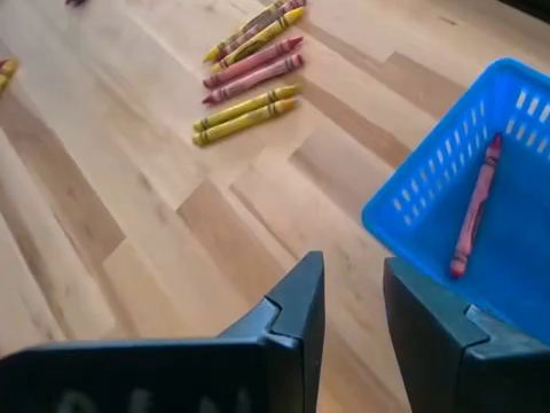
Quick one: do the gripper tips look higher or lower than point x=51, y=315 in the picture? higher
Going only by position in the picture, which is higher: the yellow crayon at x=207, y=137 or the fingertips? the yellow crayon at x=207, y=137
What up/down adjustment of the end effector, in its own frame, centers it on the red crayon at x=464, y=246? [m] 0.041 down
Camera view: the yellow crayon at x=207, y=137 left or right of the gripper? left
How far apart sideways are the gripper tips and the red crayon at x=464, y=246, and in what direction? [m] 0.068 right
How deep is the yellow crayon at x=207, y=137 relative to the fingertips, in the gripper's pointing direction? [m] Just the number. 0.205
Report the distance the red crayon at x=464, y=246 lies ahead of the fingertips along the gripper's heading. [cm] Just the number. 9.7
